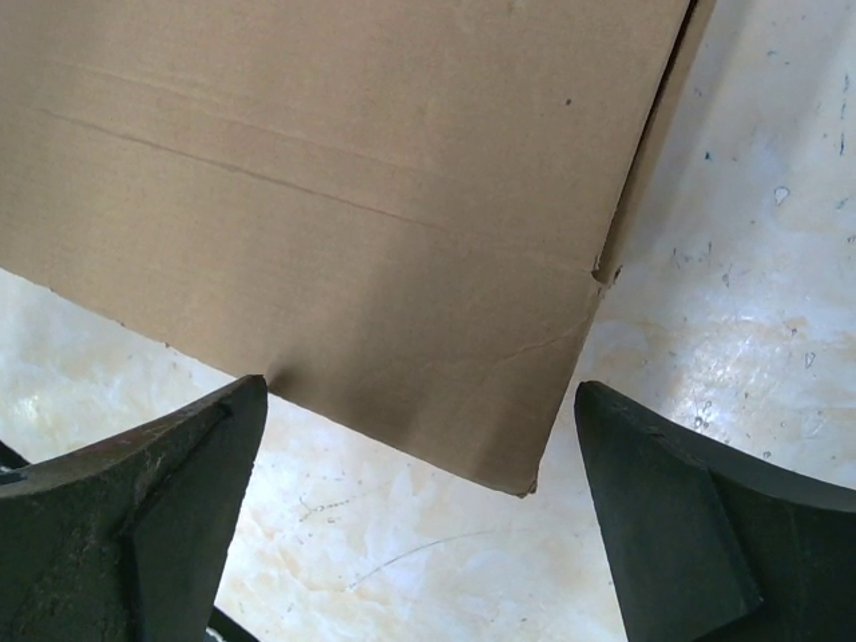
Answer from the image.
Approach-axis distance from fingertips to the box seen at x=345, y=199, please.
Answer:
3.8 centimetres
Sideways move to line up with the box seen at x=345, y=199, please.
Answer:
left 1.9 centimetres
